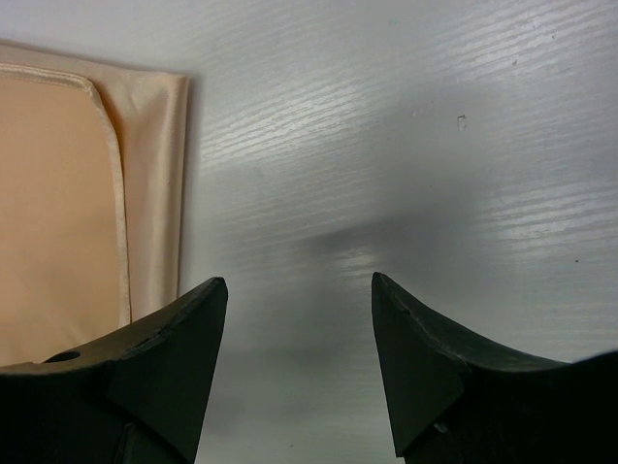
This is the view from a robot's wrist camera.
est. distance the surface at [105, 163] to the surface at [539, 193]: 0.208 metres
distant one of the surface at [16, 426], the surface at [589, 215]: the surface at [589, 215]
camera distance the surface at [37, 330] minus the surface at [539, 193]: 0.131 metres
the surface at [105, 163] depth estimate: 0.206 metres
distance camera to the surface at [143, 248]: 0.214 metres
